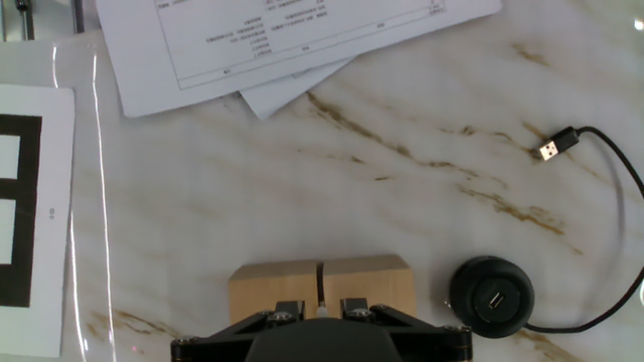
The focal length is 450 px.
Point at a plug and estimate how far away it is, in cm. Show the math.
Position in the image: (490, 286)
Edge pixels: (450, 297), (533, 297)
Size in pixels = 533 − 450 = 83 px
Physical size ≈ 6.0 cm
Distance = focal length × physical size / size in pixels = 450 × 6.0 / 83 = 32.5 cm
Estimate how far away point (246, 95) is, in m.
0.356
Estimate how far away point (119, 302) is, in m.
0.358
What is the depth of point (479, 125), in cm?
36.1
